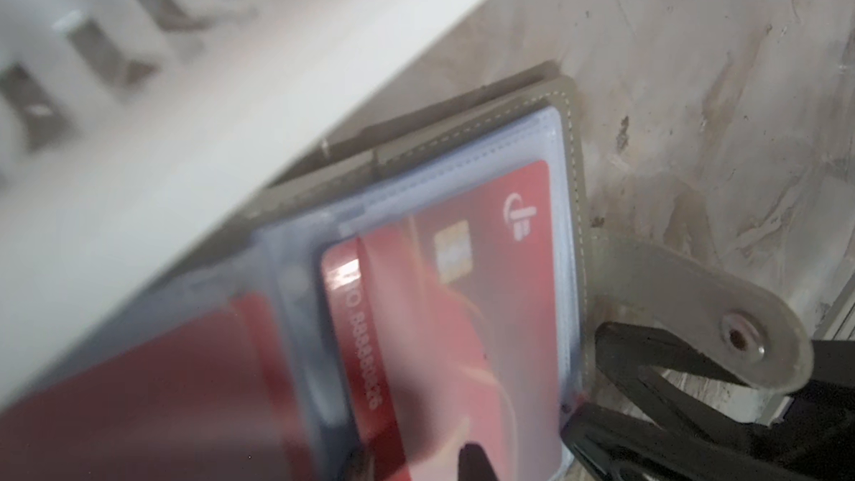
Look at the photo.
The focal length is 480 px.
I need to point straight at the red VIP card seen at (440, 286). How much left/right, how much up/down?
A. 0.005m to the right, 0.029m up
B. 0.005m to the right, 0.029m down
A. 0.005m to the right, 0.029m up
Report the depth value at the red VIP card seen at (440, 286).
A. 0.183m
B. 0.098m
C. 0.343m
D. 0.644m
B. 0.098m
